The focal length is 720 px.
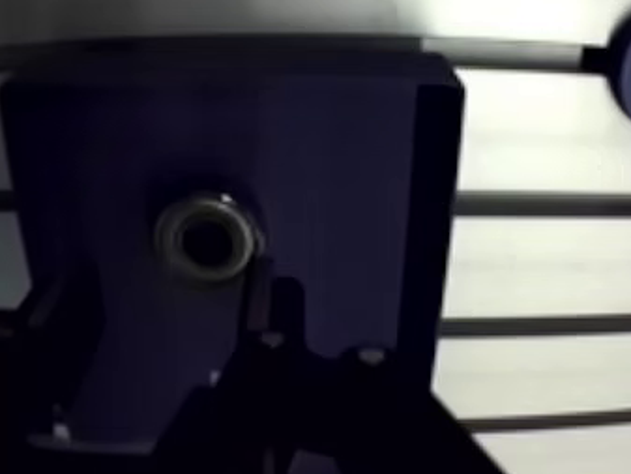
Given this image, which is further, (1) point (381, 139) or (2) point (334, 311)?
(2) point (334, 311)

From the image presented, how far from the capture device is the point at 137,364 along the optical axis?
253 mm

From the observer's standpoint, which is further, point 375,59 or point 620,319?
point 620,319

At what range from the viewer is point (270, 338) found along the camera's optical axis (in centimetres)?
13.3

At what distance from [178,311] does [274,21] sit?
0.336ft

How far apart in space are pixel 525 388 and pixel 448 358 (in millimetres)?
36

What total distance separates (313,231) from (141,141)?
0.060 metres

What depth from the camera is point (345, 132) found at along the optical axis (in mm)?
210

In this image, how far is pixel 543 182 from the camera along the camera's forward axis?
8.85 inches

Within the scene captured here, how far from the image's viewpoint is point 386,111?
0.207 m

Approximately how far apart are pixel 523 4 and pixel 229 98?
0.091 metres

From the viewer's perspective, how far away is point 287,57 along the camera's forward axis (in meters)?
0.198

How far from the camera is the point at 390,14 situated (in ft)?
0.652

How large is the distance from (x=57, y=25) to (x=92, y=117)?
3.0cm

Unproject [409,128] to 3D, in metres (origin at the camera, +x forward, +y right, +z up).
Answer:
(0.209, 0.028, 0.032)

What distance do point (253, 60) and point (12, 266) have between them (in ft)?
0.393

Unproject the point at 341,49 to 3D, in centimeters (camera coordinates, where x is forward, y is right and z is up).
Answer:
(20.2, 0.8, 5.4)

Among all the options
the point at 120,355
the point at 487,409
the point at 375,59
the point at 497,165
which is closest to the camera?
the point at 375,59

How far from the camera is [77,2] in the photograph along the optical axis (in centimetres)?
19.7

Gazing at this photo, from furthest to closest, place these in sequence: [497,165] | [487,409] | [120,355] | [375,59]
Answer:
[487,409] > [120,355] > [497,165] > [375,59]

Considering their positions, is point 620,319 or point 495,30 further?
point 620,319

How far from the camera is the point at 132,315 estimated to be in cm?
24.2

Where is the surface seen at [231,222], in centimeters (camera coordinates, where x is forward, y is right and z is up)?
(21.6, -2.5, 0.4)
